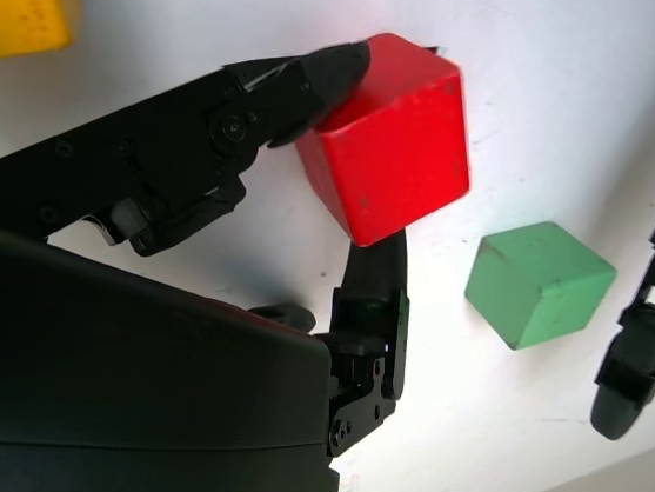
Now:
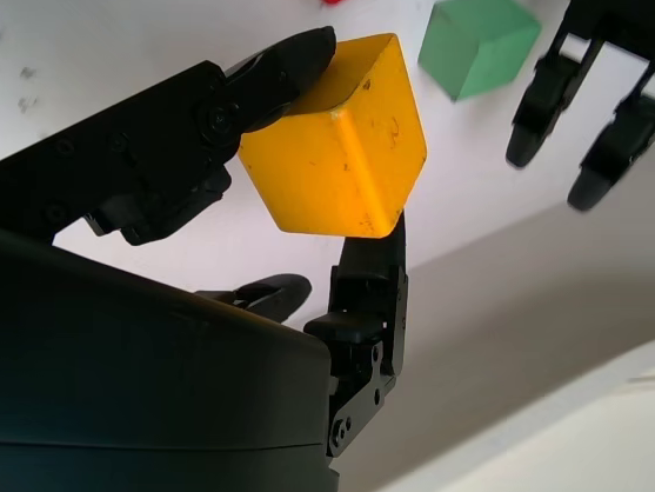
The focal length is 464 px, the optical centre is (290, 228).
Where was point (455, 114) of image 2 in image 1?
[509, 351]
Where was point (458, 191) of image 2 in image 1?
[515, 436]
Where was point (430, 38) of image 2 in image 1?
[479, 273]
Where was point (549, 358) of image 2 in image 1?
out of view
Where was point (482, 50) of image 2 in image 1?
[547, 295]
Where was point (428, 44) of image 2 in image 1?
[476, 278]
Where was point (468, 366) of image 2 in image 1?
out of view
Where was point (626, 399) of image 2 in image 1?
out of view
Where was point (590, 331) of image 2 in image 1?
out of view
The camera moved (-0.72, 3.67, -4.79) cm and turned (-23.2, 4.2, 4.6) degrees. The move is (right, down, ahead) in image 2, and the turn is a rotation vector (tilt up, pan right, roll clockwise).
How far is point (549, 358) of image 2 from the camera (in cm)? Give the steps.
Same point in image 1: out of view, so can't triangulate
Estimated depth ~ 98.5 cm
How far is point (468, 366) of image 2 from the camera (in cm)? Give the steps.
Same point in image 1: out of view, so can't triangulate
Estimated depth ~ 96.6 cm
